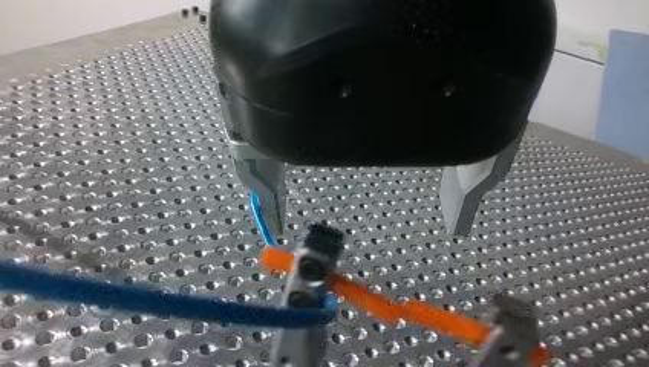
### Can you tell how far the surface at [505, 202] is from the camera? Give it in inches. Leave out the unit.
17.7

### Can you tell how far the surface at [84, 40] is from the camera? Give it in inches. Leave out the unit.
21.2

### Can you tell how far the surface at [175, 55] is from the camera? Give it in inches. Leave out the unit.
22.2

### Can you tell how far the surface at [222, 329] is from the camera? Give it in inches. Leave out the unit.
10.0

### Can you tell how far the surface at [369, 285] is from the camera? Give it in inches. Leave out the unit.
12.2

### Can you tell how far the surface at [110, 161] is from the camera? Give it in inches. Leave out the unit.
14.0

